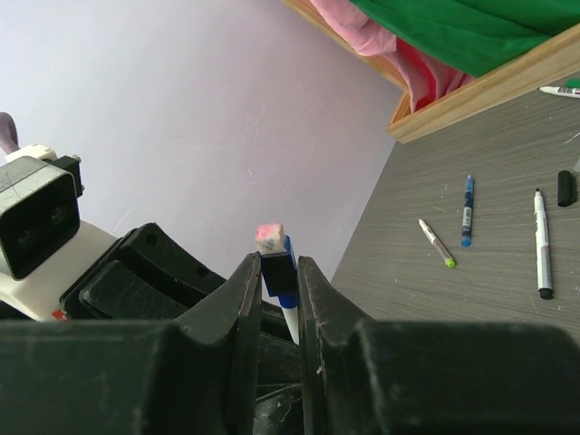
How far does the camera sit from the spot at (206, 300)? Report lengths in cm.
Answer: 9.5
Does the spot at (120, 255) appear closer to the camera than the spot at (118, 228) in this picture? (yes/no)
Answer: yes
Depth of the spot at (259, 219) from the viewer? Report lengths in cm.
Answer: 77.4
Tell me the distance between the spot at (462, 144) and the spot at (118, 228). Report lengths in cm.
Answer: 62.6
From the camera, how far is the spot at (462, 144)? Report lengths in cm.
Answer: 53.7
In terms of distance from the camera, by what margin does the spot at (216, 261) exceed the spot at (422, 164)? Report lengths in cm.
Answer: 13.0
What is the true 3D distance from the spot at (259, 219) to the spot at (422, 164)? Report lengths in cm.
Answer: 34.7
